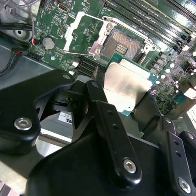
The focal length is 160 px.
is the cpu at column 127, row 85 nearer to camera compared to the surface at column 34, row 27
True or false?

True

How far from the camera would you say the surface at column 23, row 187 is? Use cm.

Around 6 cm

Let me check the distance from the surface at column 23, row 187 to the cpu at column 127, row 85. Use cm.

Around 11 cm

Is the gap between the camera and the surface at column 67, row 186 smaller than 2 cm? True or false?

False

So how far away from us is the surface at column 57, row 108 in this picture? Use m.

Around 0.10 m

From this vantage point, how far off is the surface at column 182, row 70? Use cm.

Around 29 cm

